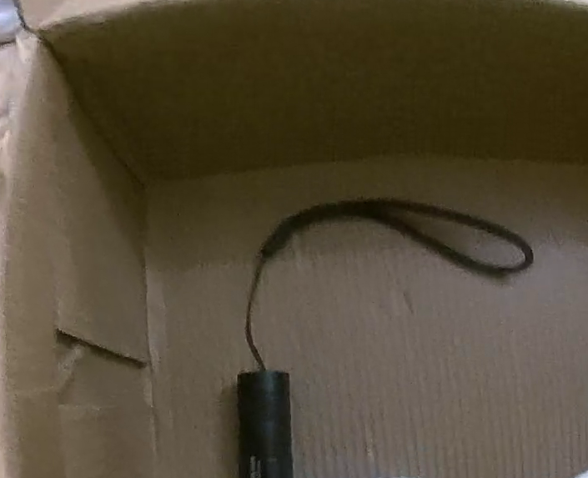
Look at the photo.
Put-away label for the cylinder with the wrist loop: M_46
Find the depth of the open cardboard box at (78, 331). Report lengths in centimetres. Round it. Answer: 13 centimeters
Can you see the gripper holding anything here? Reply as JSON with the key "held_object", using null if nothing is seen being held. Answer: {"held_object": null}
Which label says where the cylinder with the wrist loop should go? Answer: M_46
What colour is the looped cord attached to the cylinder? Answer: The looped cord is black.
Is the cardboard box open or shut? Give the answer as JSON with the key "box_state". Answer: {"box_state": "open"}
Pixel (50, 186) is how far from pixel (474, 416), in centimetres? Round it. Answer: 17 centimeters
